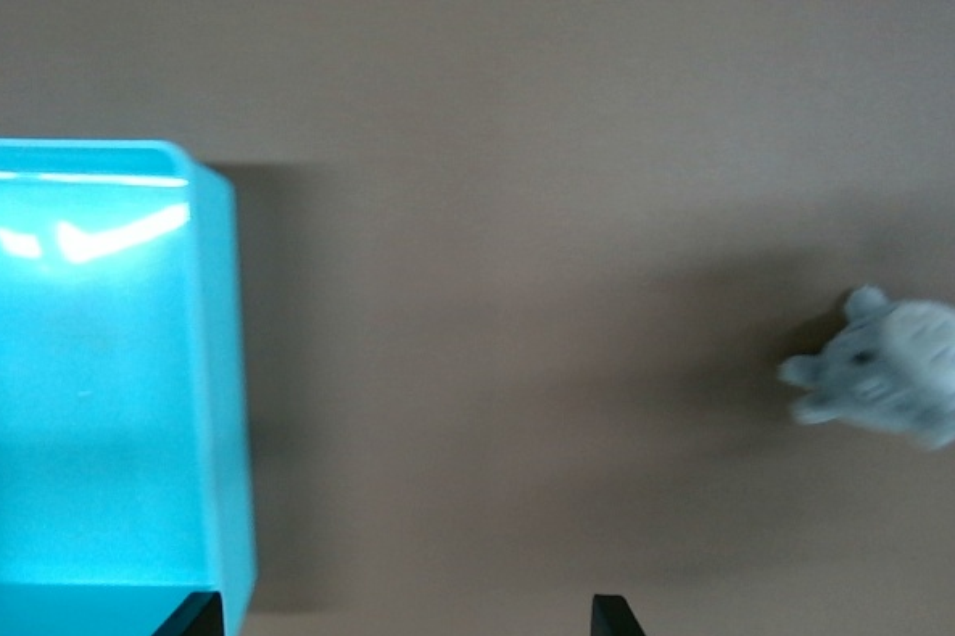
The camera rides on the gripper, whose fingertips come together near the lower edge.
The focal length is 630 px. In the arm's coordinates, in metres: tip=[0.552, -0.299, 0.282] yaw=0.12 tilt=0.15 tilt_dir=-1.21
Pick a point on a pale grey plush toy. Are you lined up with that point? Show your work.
Pale grey plush toy: pixel (883, 377)
Where the gripper would land: (417, 387)
Offset right in the image ≈ 0.284 m
Offset up in the image ≈ 0.016 m
Image right, in the arm's axes = (cos(yaw), sin(yaw)) = (cos(0.12), sin(0.12)) = (0.993, 0.120)
Image up, in the arm's axes = (-sin(yaw), cos(yaw)) = (-0.120, 0.993)
Move = offset right · image right + offset up · image up = 0.284 · (0.993, 0.120) + 0.016 · (-0.120, 0.993) = (0.280, 0.050) m
Target = tip + move = (0.552, -0.299) + (0.280, 0.050) = (0.832, -0.249) m
Length of the move = √(0.280² + 0.050²) = 0.284 m
Lined up (within 0.02 m)? 0.284 ≥ 0.02, so no
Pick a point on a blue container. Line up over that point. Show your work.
Blue container: pixel (89, 491)
Where the gripper would land: (417, 387)
Offset right in the image ≈ -0.245 m
Offset up in the image ≈ -0.075 m
Image right, in the arm's axes = (cos(yaw), sin(yaw)) = (cos(0.12), sin(0.12)) = (0.993, 0.120)
Image up, in the arm's axes = (-sin(yaw), cos(yaw)) = (-0.120, 0.993)
Move = offset right · image right + offset up · image up = -0.245 · (0.993, 0.120) + (-0.075) · (-0.120, 0.993) = (-0.234, -0.104) m
Target = tip + move = (0.552, -0.299) + (-0.234, -0.104) = (0.318, -0.403) m
Length of the move = √((-0.234)² + (-0.104)²) = 0.256 m
Already lined up (within 0.02 m)? 0.256 ≥ 0.02, so no
